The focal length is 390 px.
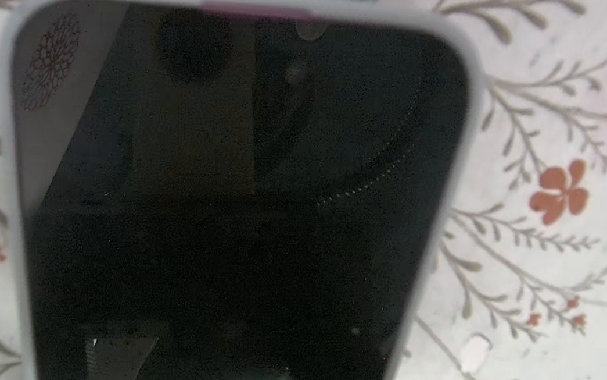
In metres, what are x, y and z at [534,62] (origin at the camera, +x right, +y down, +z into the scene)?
(0.042, -0.023, 0.092)

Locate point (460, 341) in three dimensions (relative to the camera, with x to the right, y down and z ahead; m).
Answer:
(0.038, 0.037, 0.113)

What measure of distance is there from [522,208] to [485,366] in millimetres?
43

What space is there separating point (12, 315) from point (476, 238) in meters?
0.10

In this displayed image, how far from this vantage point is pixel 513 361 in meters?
0.12

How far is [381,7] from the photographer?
0.08 m

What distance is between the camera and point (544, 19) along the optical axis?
90 millimetres

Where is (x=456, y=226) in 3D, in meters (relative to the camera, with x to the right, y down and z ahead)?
(0.032, 0.008, 0.100)

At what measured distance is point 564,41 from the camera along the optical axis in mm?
93

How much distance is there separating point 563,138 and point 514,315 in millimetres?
43

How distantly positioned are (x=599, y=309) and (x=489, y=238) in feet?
0.14

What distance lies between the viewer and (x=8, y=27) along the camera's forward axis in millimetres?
55

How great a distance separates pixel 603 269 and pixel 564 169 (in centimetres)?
3.2

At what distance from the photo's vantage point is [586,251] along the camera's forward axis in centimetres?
11.5

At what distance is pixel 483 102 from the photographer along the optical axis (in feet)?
0.29

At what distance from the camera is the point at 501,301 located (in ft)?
0.37

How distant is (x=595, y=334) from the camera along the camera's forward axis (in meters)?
0.13
